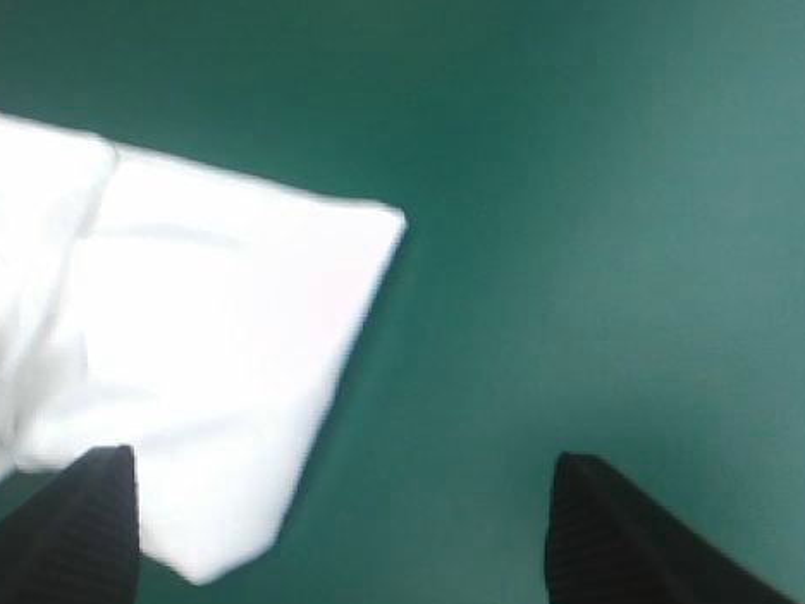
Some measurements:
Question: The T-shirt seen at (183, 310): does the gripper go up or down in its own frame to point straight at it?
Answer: Down.

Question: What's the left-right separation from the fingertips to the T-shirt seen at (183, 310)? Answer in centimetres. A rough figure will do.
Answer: 6 centimeters left.

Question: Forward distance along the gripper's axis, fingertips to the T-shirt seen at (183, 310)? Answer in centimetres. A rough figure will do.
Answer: 21 centimeters.

